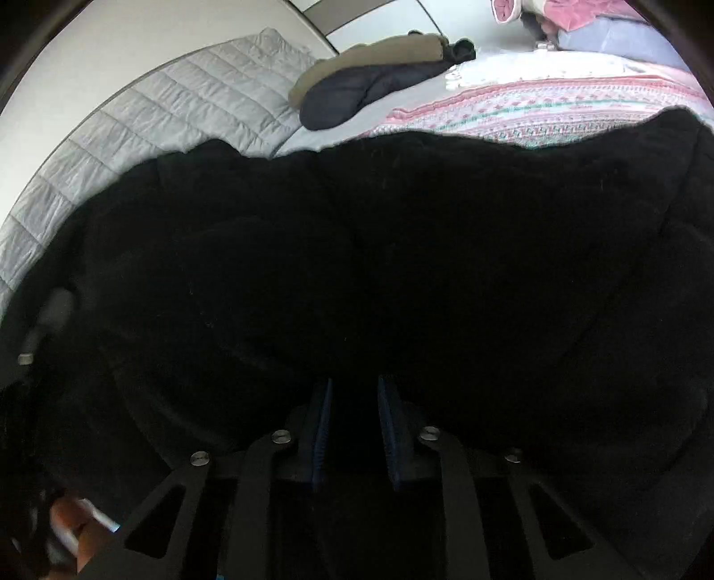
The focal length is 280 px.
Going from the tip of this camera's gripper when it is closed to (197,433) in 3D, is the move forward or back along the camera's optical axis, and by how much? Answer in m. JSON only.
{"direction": "back", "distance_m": 0.039}

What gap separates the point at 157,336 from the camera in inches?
3.70

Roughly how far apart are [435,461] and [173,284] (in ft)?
0.397

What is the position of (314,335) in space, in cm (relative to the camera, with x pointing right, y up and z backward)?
(-1.8, -1.2, -11.2)

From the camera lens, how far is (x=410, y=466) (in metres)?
0.068

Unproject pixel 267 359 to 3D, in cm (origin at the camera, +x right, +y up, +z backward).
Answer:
(-3.6, -2.1, -10.6)

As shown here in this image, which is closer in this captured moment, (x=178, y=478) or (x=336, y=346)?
(x=178, y=478)

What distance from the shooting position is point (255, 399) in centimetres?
10.0

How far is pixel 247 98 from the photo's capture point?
2.462ft

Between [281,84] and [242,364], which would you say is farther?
[281,84]

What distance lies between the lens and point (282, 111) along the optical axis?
2.728 feet

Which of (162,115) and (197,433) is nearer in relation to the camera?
(197,433)

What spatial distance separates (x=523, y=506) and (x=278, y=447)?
72 mm

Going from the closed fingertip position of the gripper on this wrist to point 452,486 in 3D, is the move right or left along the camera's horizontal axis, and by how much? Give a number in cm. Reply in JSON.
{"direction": "right", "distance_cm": 2.3}

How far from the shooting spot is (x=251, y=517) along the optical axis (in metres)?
0.047

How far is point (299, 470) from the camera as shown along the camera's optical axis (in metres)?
0.067

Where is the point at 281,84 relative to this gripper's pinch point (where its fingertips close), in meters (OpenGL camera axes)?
(-0.296, 0.901, -0.650)

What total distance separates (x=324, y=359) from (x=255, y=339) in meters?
0.029

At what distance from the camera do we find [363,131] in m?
0.529

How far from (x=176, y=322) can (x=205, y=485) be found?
2.72 inches

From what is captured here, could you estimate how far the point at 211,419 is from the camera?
9.3 centimetres

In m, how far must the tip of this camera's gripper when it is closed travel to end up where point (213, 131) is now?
0.936

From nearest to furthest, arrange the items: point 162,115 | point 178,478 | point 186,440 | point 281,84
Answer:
point 178,478 < point 186,440 < point 162,115 < point 281,84

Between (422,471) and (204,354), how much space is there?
0.298 feet

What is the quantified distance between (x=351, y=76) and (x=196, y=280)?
2.607 feet

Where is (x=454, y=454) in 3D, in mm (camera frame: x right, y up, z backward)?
(28, -43, -68)

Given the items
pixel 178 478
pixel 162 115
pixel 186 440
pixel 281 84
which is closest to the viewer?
pixel 178 478
